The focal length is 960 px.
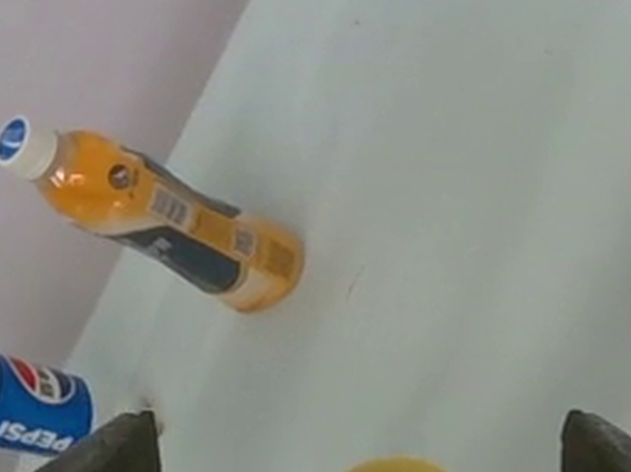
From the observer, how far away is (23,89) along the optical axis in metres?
0.78

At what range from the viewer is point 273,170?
2.385 feet

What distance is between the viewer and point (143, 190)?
0.56 m

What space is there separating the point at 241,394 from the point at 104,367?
0.16m

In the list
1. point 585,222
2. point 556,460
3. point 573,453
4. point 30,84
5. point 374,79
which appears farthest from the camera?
point 30,84

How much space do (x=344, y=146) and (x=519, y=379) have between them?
0.23 meters

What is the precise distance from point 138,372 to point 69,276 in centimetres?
15.2

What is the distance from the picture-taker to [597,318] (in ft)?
1.70

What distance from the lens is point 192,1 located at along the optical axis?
33.71 inches

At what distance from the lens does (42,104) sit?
79.1cm

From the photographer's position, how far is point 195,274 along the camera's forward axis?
618 millimetres

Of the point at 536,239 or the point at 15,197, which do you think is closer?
the point at 536,239

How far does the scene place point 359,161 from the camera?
0.68 metres

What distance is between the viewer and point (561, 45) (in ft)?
1.98

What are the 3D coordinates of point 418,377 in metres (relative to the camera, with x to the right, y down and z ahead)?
(0.063, 0.086, 0.578)

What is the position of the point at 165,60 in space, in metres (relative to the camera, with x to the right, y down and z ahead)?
(-0.128, -0.150, 0.854)

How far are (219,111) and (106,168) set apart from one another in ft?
0.84

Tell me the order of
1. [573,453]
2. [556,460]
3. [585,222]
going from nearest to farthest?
[573,453] → [556,460] → [585,222]

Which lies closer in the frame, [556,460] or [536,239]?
[556,460]

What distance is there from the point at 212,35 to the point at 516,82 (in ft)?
1.16

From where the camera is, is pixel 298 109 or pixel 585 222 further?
pixel 298 109

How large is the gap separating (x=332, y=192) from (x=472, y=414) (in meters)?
0.20

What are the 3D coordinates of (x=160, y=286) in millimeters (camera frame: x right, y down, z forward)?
(-120, 41, 760)
